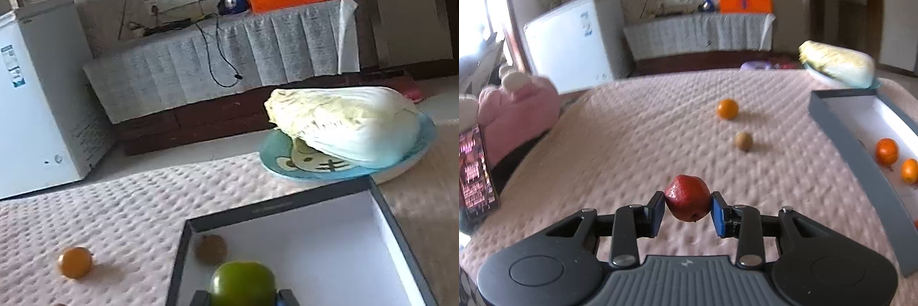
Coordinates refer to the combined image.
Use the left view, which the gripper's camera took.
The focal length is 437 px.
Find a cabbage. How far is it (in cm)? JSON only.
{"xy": [348, 122], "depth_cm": 43.0}
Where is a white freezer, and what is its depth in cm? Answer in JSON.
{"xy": [0, 110], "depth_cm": 177.6}
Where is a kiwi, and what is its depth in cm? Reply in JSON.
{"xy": [210, 247], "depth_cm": 39.1}
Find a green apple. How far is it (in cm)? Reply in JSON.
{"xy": [241, 303], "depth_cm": 14.3}
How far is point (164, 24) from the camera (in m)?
2.107
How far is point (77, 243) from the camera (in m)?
0.502
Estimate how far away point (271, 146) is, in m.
0.529
